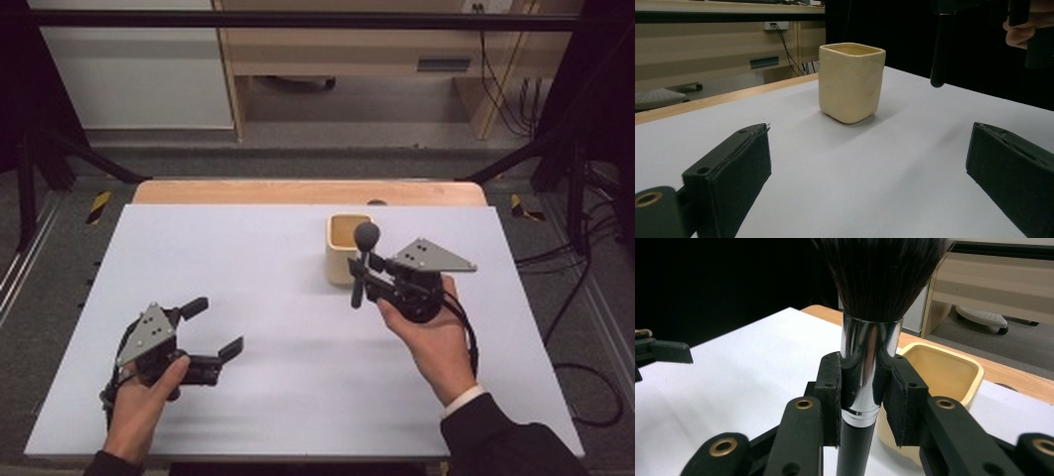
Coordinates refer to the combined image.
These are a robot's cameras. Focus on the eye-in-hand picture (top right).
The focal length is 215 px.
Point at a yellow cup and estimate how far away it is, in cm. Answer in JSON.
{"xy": [850, 82], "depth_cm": 30.3}
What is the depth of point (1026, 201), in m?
0.07
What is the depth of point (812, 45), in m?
1.67
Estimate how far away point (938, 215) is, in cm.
20.5
